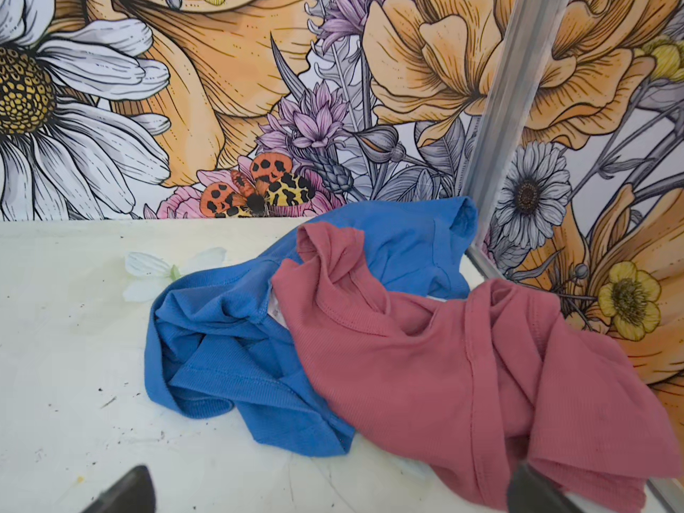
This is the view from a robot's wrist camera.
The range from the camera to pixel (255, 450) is 8.7 inches.
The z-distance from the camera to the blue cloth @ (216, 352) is 9.9 inches.
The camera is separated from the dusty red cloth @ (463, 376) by 9.1 inches.
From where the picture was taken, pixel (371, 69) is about 17.2 inches away.
